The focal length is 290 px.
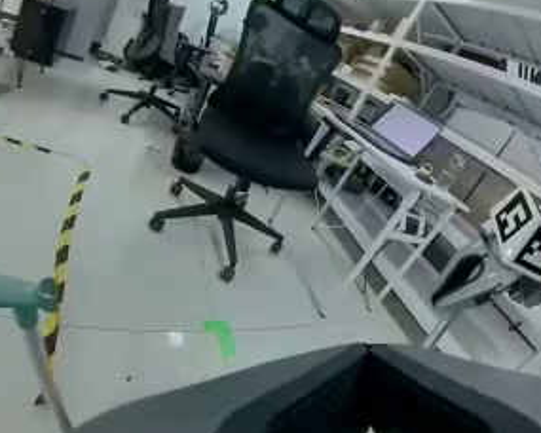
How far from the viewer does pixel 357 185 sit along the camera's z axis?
2.489 meters

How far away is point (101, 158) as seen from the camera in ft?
5.075

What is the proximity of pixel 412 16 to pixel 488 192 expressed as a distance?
1.963 m

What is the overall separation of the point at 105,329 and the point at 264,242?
911 mm

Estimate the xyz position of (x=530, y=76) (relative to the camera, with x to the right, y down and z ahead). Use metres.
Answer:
(4.124, -2.395, 3.135)

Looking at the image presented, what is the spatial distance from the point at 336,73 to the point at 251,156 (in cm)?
185.9

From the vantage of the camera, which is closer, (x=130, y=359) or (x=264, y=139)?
(x=130, y=359)

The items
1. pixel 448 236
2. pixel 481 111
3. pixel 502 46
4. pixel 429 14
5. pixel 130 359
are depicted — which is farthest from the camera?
pixel 481 111

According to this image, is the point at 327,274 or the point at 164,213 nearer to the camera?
the point at 164,213

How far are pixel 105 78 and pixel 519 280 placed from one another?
3.212m

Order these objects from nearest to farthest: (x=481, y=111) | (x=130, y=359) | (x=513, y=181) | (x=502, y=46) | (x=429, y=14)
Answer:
(x=130, y=359), (x=513, y=181), (x=502, y=46), (x=429, y=14), (x=481, y=111)

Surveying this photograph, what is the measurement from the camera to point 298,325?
3.888ft

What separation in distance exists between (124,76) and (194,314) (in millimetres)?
2700

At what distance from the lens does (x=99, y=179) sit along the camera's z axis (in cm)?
140.7

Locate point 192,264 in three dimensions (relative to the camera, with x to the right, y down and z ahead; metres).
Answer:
(-0.330, 0.201, 1.242)

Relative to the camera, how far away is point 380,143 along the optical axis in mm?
1201

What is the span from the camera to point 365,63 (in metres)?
2.207

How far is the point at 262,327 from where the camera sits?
1106 mm

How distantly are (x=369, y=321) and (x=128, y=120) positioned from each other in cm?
202.4

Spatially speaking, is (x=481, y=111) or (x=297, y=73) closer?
(x=297, y=73)

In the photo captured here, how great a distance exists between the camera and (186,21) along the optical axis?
2.834m

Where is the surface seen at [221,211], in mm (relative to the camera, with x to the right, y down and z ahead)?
(-232, -22, 1388)

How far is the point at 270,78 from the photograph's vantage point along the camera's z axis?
1304 mm
